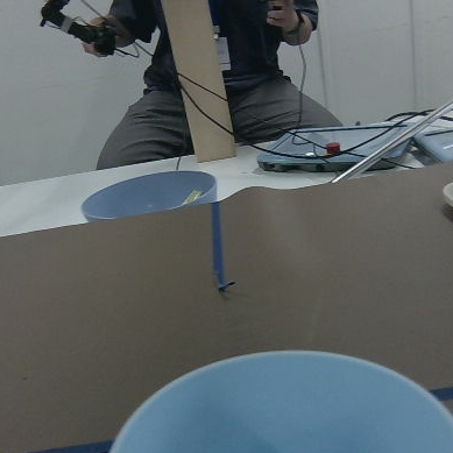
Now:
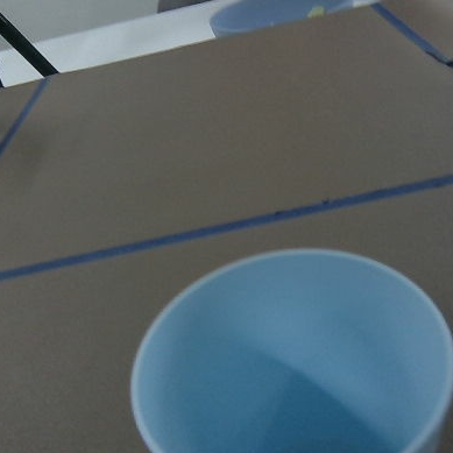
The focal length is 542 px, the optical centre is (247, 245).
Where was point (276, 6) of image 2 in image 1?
[159, 187]
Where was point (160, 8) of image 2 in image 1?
[98, 166]
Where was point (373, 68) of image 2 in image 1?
[160, 283]
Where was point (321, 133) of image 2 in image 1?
[61, 362]
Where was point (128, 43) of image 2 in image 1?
[50, 200]
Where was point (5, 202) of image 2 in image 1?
out of view
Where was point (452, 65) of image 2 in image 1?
[221, 291]
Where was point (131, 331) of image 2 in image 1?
out of view
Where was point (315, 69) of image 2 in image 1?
[114, 277]
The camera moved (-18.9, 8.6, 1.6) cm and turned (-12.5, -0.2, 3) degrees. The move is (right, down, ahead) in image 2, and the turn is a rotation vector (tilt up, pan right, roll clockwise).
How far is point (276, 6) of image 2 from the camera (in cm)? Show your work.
In image 1: (159, 187)
Lens distortion: small
With the camera's turn undone = (159, 187) rotated by (12.5, 0.2, -3) degrees = (151, 68)
Shift in x = 151 - 276 = -125 px
Pixels from centre = 151 - 247 = -96 px
Depth = (focal length * move right - pixels from centre * move ahead) / shift = (542 * (-18.9) - (-96) * 1.6) / (-125) = (-10243.8 - (-153.6)) / (-125) = -10090.2 / (-125) = 80.7 cm
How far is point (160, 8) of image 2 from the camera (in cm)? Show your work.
In image 1: (98, 166)
Lens distortion: small
With the camera's turn undone = (98, 166) rotated by (12.5, 0.2, -3) degrees = (84, 48)
Shift in x = 84 - 160 = -76 px
Pixels from centre = 84 - 247 = -163 px
Depth = (focal length * move right - pixels from centre * move ahead) / shift = (542 * (-18.9) - (-163) * 1.6) / (-76) = (-10243.8 - (-260.8)) / (-76) = -9983 / (-76) = 131.4 cm
